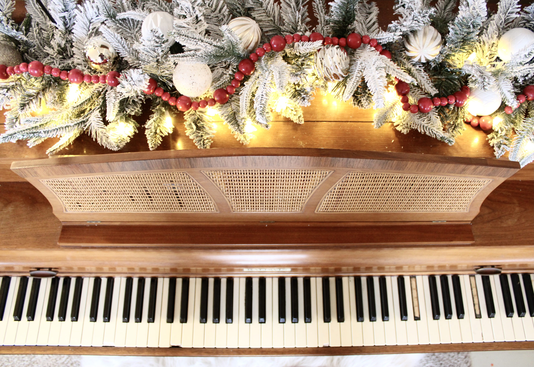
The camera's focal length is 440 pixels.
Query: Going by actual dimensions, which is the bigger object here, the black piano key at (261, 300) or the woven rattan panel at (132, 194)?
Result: The woven rattan panel.
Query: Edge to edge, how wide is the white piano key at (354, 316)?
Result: 1.1 inches.
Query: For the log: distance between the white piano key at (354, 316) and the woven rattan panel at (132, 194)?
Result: 22.3 inches.
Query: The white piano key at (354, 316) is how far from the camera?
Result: 40.0 inches.
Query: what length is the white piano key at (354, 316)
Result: 6.3 inches.
